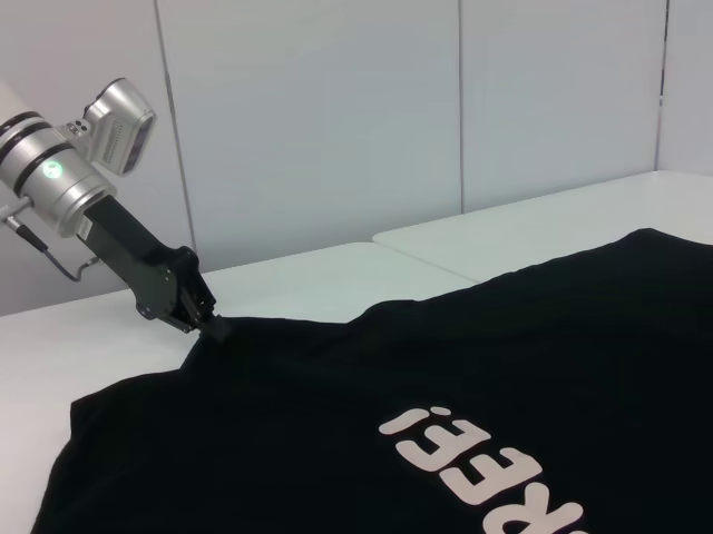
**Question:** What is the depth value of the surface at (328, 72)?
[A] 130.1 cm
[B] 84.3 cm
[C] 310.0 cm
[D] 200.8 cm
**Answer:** [B] 84.3 cm

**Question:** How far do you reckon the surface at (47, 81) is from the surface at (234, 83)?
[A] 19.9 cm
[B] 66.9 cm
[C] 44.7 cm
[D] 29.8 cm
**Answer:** [A] 19.9 cm

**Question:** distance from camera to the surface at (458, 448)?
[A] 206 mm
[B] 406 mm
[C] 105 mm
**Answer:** [B] 406 mm

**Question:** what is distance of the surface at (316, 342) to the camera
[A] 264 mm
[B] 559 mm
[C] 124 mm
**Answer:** [B] 559 mm

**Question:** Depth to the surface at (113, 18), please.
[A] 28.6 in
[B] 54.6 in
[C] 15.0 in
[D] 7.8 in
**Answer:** [A] 28.6 in

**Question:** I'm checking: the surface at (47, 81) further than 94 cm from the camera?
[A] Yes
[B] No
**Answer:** [B] No

